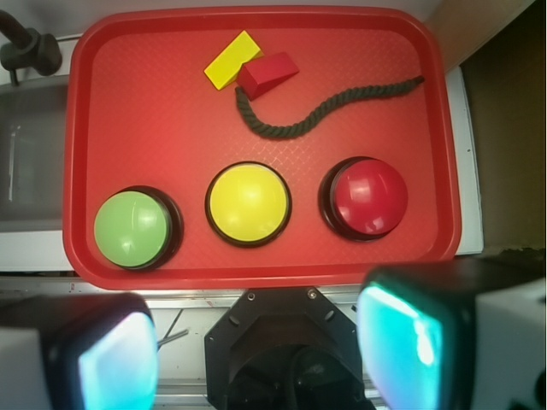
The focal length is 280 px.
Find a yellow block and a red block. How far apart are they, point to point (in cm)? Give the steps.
Yellow block: pixel (231, 60), depth: about 29.5 cm
Red block: pixel (267, 73), depth: about 29.1 cm
Difference in the image plane: about 4.2 cm
Depth difference = 29.5 - 29.1 = 0.4 cm
Straight-line distance = sqrt(difference in the image plane^2 + depth difference^2) = sqrt(4.2^2 + 0.4^2) = 4.2 cm
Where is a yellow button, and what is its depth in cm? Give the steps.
Position in the image: (247, 202)
Edge pixels: (218, 234), (278, 174)
Span in the image = sqrt((278 - 218)^2 + (234 - 174)^2) = 85 px
True span: about 7.8 cm
Depth = focal length * true span / span in the image = 280 * 7.8 / 85 = 25.7 cm
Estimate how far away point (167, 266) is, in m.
0.29
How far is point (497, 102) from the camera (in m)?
0.28
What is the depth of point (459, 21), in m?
0.26
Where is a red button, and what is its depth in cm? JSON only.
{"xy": [369, 196], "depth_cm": 26.4}
